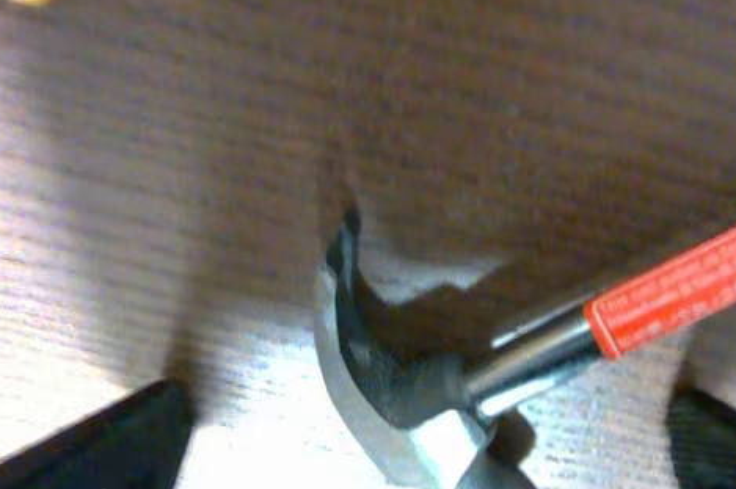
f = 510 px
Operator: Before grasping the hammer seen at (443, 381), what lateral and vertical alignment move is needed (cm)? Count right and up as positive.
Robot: (+0.3, +1.6)
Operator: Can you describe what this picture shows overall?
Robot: A metal claw hammer rests on a brown surface with a streaky grain, with its shaft running off the right side of the picture. Dark, blurry gripper tips show at the lower left and right edges. Bright glare lights up the lower part of the surface, while shadows fall across other areas.
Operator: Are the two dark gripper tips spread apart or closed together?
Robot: Spread apart
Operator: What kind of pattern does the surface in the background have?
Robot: It has a streaky, wood-like grain of fine lines.
